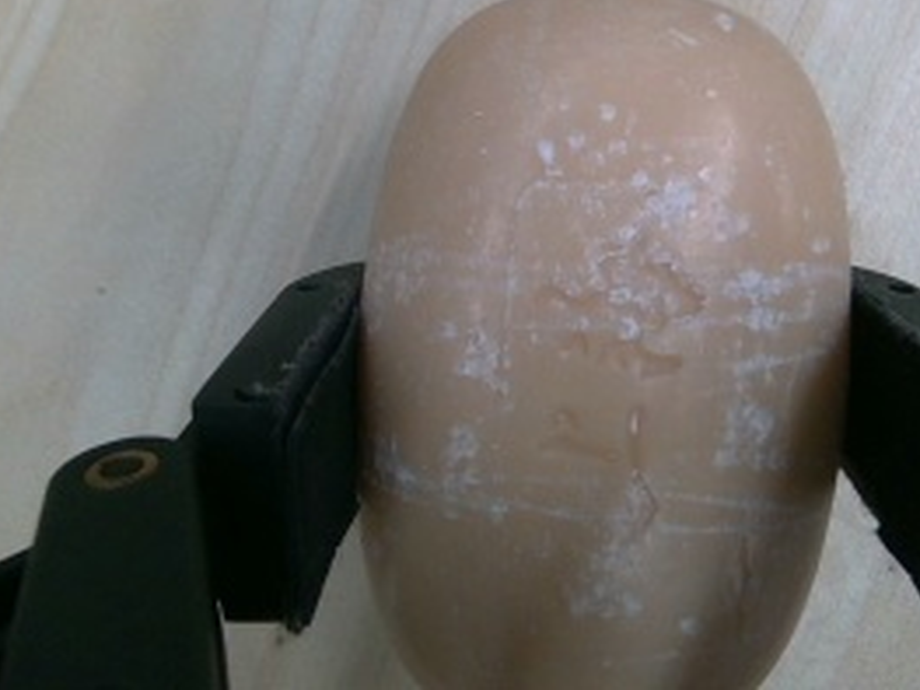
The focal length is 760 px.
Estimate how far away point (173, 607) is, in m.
0.052
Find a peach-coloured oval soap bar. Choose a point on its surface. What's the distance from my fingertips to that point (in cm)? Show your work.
Where the fingertips would meet: at (593, 320), depth ≈ 11.4 cm
Peach-coloured oval soap bar: at (606, 292), depth ≈ 7.3 cm
Ahead = object depth - fingertip depth = 7.3 - 11.4 = -4.1 cm
Right of the fingertips ≈ -0.2 cm
Down from the fingertips ≈ -0.5 cm
Straight-line distance = sqrt(ahead^2 + right^2 + down^2) = sqrt((-4.1)^2 + (-0.2)^2 + (-0.5)^2) = 4.1 cm
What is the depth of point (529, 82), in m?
0.077
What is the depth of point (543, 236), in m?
0.074
